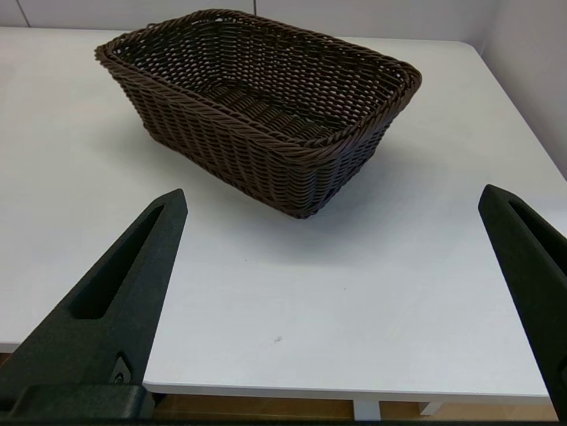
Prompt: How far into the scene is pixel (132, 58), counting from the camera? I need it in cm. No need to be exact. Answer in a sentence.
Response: The camera is 42 centimeters from pixel (132, 58).

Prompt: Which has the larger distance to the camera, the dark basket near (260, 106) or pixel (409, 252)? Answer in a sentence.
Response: I think the dark basket near (260, 106).

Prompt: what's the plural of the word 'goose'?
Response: geese

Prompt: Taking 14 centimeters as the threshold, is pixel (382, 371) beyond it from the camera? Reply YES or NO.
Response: YES.

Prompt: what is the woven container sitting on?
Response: a white table

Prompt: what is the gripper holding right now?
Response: nothing

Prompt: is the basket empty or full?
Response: it looks empty

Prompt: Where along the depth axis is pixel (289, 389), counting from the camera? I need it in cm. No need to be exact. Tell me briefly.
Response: Around 25 centimeters.

